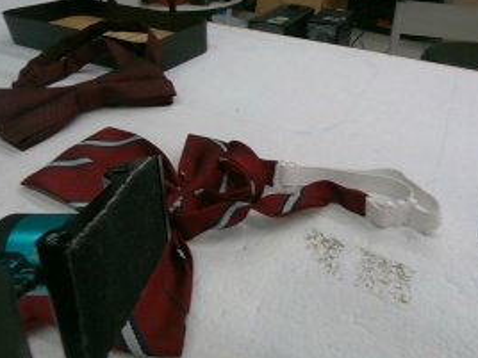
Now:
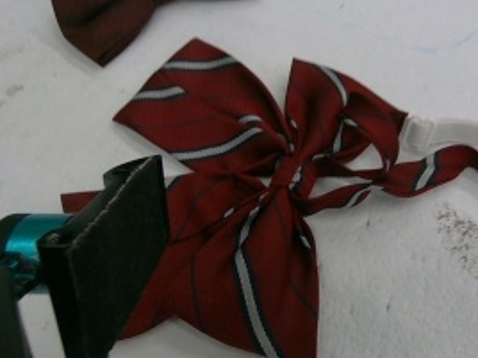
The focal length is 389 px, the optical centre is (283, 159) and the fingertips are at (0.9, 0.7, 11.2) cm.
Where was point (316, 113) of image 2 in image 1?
[202, 165]
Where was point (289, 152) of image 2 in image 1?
[176, 191]
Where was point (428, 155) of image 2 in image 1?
[296, 190]
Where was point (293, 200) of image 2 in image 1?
[174, 223]
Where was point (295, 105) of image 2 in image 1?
[185, 163]
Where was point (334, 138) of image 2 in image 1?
[219, 185]
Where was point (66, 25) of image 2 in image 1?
out of view
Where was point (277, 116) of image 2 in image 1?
[170, 172]
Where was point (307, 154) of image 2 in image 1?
[190, 189]
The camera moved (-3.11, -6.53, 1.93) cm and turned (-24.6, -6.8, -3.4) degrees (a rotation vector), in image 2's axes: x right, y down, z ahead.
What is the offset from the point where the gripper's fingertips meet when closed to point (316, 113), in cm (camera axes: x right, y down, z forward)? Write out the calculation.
Match in image 1: (202, 165)
Lens distortion: small
Without the rotation = (202, 165) rotated by (24.6, 6.8, 3.4) degrees = (250, -14)
Shift in y = -14 - 113 = -127 px
Pixels from centre = -14 - 159 = -173 px
Depth = (focal length * move down - pixels from centre * move ahead) / shift = (389 * (-6.53) - (-173) * 1.93) / (-127) = (-2540.17 - (-333.89)) / (-127) = -2206.28 / (-127) = 17.4 cm
Right of the camera = (x - centre x) * depth / focal length = (316 - 283) * 17.4 / 389 = 1.5 cm
Down from the camera = (y - centre y) * depth / focal length = (113 - 159) * 17.4 / 389 = -2.1 cm
Offset = (right, down, depth) - fingertips = (1.5, -2.1, 17.4) - (0.9, 0.7, 11.2) = (0.6, -2.8, 6.2) cm
Between the fingers? no
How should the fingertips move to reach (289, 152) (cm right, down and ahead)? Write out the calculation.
Match in image 1: (176, 191)
Lens distortion: small
Without the rotation = (176, 191) rotated by (24.6, 6.8, 3.4) degrees = (223, 14)
Shift in y = 14 - 152 = -138 px
Pixels from centre = 14 - 159 = -145 px
Depth = (focal length * move down - pixels from centre * move ahead) / shift = (389 * (-6.53) - (-145) * 1.93) / (-138) = (-2540.17 - (-279.85)) / (-138) = -2260.32 / (-138) = 16.4 cm
Right of the camera = (x - centre x) * depth / focal length = (289 - 283) * 16.4 / 389 = 0.3 cm
Down from the camera = (y - centre y) * depth / focal length = (152 - 159) * 16.4 / 389 = -0.3 cm
Offset = (right, down, depth) - fingertips = (0.3, -0.3, 16.4) - (0.9, 0.7, 11.2) = (-0.6, -1.0, 5.2) cm
Between the fingers? no
